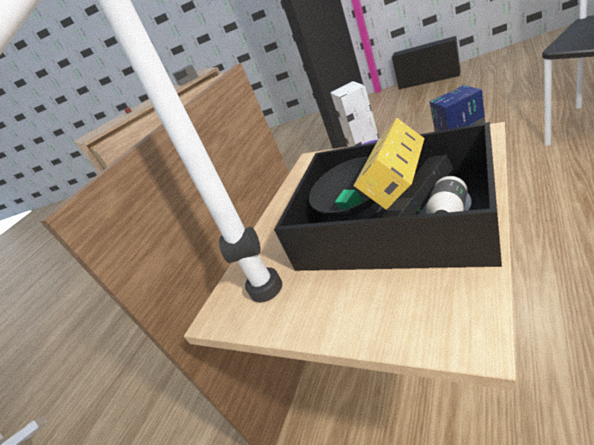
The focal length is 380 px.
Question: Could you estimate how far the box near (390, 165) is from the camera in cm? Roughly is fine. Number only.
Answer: 66

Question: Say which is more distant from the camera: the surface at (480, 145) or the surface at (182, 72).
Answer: surface at (182, 72)

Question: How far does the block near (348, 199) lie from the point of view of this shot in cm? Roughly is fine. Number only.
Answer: 80

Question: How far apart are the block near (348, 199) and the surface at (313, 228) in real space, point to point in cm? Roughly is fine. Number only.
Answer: 11

